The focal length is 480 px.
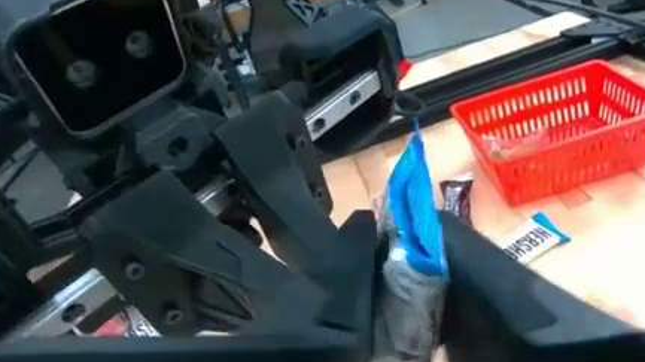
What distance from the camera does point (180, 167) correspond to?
0.529ft

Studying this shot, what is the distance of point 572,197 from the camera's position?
0.377m

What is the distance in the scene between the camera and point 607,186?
373 millimetres

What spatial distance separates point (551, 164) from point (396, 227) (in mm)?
328

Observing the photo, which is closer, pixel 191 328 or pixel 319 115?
pixel 191 328

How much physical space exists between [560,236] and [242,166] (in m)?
0.286

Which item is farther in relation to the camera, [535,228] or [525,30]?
[525,30]

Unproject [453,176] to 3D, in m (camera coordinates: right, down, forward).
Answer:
(0.125, -0.004, 0.451)

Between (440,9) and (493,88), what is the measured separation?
308.0 centimetres

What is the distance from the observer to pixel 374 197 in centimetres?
46.6

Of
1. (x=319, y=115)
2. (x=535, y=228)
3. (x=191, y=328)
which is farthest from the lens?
(x=535, y=228)

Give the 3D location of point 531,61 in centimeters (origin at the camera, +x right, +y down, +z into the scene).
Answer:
(26.0, -14.8, 57.5)

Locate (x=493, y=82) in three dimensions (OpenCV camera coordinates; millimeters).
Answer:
(203, -116, 552)

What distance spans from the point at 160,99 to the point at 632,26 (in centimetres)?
57.5

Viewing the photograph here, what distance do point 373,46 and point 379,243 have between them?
0.420 feet

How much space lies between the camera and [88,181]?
161 mm

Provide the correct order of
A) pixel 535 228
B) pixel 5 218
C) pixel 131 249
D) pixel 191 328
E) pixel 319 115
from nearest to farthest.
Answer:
pixel 131 249 < pixel 191 328 < pixel 319 115 < pixel 535 228 < pixel 5 218

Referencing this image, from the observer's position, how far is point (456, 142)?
0.498 m

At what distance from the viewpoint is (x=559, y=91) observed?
441mm

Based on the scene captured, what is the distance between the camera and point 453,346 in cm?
8.4

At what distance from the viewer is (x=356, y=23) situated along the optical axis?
18.3 cm

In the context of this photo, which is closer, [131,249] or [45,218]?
[131,249]

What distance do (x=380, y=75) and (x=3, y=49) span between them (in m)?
0.129
